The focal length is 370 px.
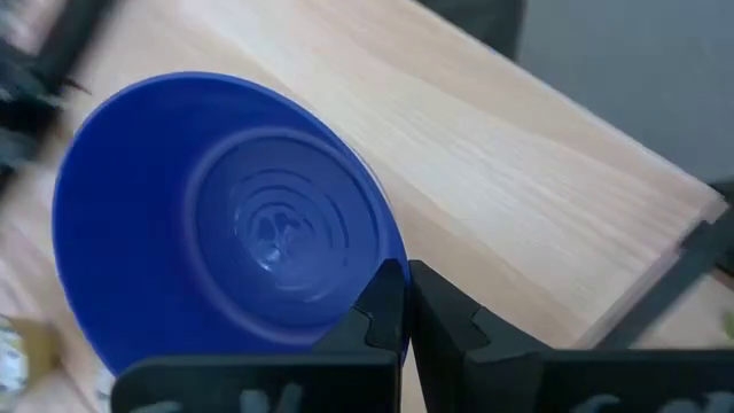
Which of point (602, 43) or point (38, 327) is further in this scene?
point (602, 43)

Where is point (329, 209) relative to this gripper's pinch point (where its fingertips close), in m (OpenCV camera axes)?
(-0.025, -0.019, 0.032)

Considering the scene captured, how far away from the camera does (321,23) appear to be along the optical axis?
0.809 ft

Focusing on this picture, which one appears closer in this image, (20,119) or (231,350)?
(231,350)

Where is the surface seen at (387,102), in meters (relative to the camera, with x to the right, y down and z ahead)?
(0.012, -0.066, 0.229)

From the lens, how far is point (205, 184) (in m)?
0.148

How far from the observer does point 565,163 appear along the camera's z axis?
19.6cm

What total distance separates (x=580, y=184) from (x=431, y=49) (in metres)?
0.114

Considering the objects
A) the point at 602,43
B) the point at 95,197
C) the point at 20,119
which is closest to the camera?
the point at 95,197

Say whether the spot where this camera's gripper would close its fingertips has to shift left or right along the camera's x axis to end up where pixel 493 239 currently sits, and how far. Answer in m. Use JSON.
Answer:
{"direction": "right", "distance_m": 0.059}

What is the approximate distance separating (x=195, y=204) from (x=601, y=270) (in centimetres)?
19.7

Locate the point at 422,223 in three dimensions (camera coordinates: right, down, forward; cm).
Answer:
(3.2, 0.8, 21.7)

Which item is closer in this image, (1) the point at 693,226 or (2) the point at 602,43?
(1) the point at 693,226

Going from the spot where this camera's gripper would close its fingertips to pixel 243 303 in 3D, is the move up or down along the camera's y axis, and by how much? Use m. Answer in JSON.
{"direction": "down", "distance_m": 0.021}

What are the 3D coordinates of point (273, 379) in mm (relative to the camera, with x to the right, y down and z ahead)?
(-9, 16, 36)

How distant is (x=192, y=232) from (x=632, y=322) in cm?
19.0

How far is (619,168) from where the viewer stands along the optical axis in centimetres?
18.9

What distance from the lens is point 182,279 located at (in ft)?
0.508

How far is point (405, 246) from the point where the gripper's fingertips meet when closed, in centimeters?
11.2

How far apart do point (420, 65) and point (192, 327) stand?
0.185 meters

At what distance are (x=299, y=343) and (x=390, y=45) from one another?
0.181 metres

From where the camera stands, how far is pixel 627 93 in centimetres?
98.8

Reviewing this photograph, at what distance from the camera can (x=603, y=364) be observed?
3.5cm

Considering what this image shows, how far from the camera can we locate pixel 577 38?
1.043 m

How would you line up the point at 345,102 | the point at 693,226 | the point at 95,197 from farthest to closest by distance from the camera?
the point at 345,102, the point at 693,226, the point at 95,197

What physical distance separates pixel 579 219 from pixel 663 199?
0.128 feet

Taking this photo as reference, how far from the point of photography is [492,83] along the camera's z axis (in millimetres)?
210
